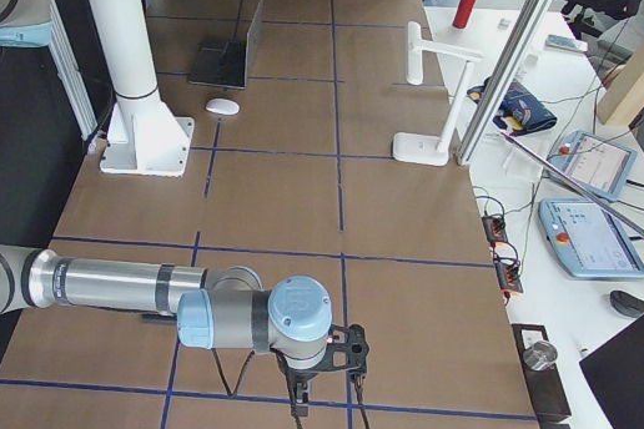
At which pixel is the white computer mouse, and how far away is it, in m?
(221, 106), 1.571 m
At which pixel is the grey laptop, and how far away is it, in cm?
(222, 64), 173.8 cm
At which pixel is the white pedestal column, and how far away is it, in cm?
(145, 136), 138.1 cm
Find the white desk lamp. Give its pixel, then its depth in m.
(411, 147), 1.452 m
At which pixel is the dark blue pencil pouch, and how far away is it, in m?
(521, 110), 1.716 m
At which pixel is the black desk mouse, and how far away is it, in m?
(630, 306), 1.245 m
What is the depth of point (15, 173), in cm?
123.8
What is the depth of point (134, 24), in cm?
112.4
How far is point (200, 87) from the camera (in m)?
1.658
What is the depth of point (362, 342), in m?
0.678
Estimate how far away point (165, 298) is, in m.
0.703
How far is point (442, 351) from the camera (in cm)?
108.2
